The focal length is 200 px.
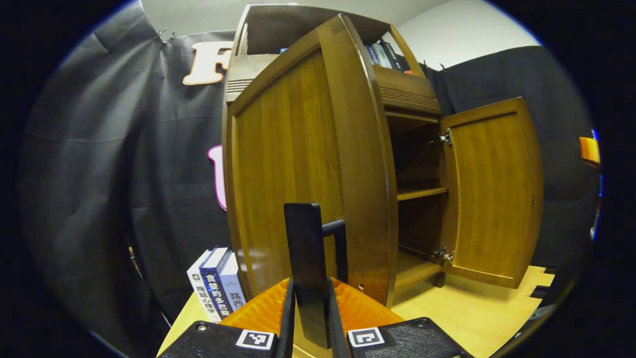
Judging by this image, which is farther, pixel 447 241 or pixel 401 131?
pixel 401 131

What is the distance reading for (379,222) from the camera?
12.0 centimetres

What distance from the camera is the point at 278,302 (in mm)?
91

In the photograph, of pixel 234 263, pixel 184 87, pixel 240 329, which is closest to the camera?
pixel 240 329

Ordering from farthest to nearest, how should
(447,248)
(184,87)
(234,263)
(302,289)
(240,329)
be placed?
(184,87), (447,248), (234,263), (302,289), (240,329)

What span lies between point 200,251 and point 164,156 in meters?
0.413

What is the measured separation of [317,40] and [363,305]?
0.240m

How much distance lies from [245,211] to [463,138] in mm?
524

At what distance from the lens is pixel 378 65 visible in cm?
55.7

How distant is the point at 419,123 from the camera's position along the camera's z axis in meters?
0.472

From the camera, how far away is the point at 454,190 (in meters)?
0.434

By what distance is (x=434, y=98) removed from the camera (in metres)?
0.448

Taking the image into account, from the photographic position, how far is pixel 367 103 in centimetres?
12.0

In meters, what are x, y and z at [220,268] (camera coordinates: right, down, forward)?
(-0.185, 0.194, 0.309)

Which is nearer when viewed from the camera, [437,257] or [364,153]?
[364,153]

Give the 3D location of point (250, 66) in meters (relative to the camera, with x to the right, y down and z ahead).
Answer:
(-0.130, -0.259, 0.320)

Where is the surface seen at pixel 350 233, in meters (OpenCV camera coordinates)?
(0.023, 0.043, 0.134)

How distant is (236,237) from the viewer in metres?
0.301

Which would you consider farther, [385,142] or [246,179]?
[246,179]

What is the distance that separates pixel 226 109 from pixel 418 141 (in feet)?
1.737

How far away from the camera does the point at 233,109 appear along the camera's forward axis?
0.294m

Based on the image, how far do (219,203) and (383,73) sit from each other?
2.261 ft

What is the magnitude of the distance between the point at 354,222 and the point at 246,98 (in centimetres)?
25.4
